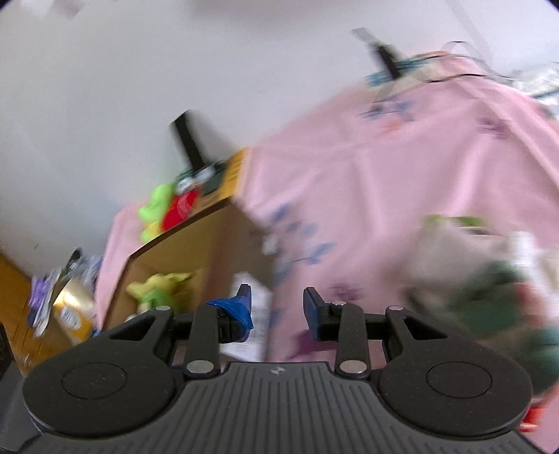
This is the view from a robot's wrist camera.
the point at (375, 243) distance to camera: 29 centimetres
the point at (464, 50) distance to camera: 38 centimetres
the point at (480, 124) distance to camera: 27 centimetres
the point at (151, 22) distance to camera: 42 centimetres
